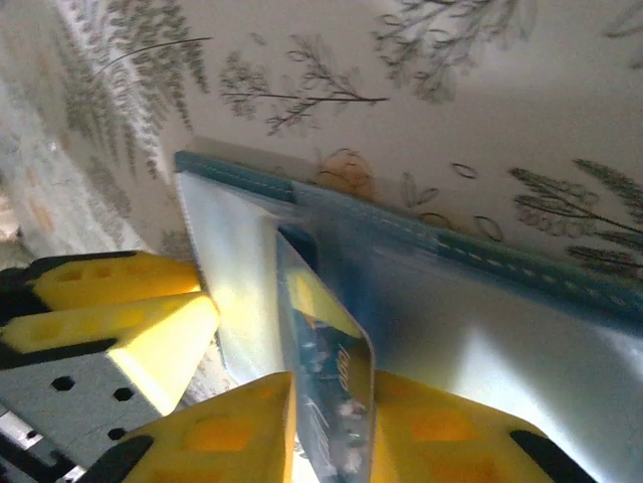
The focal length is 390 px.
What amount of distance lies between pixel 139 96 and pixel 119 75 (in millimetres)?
17

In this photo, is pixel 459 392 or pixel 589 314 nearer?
pixel 589 314

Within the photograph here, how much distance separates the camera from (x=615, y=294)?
0.064 metres

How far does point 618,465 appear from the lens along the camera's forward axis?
7.2 centimetres

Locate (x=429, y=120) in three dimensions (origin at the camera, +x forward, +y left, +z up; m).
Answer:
(0.077, -0.021, 0.024)

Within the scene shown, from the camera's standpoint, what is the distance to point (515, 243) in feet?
0.240

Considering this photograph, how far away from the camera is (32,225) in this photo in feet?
1.416

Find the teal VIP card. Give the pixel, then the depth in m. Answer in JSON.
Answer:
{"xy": [330, 352], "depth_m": 0.093}

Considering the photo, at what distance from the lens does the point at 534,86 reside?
0.063 meters

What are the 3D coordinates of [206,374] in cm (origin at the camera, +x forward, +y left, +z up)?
(21.3, 6.4, -7.3)

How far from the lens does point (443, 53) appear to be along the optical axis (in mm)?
71

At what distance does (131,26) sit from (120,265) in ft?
0.300

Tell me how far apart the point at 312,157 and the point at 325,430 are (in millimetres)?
73

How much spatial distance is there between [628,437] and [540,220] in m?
0.041

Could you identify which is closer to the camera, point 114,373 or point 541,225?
point 541,225

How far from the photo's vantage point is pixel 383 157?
0.285 feet

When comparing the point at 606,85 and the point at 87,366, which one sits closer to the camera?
the point at 606,85

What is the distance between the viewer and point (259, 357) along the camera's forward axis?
0.144 meters
